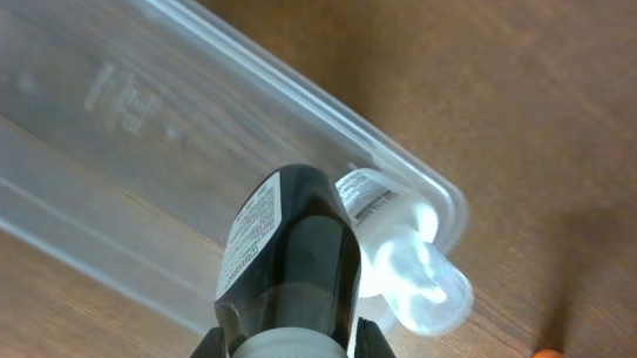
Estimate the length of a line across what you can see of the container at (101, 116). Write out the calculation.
Actual span ~ 21.0 cm
Opposite edges: (94, 278), (228, 27)
Span in the image = sqrt((228 - 94)**2 + (278 - 27)**2) = 285 px
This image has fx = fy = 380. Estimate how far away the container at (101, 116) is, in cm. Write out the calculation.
Distance = focal length * actual span / span in the image = 380 * 21.0 / 285 = 28.0 cm
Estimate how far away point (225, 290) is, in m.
0.114
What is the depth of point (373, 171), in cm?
25.4
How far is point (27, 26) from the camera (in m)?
0.250
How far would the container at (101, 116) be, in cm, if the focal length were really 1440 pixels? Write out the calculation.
Distance = focal length * actual span / span in the image = 1440 * 21.0 / 285 = 106.1 cm
